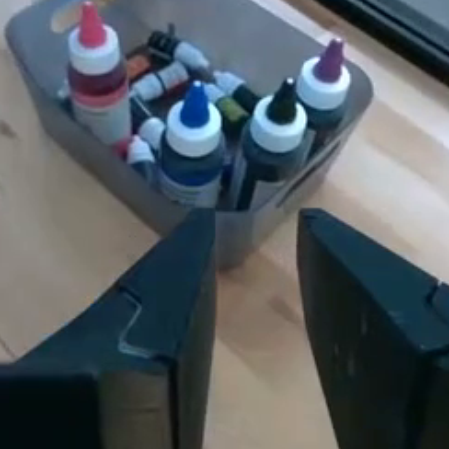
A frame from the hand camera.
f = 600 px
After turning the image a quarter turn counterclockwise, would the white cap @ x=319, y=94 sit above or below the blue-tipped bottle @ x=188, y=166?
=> Above.
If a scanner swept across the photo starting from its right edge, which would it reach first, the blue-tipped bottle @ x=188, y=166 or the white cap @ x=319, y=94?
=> The white cap.
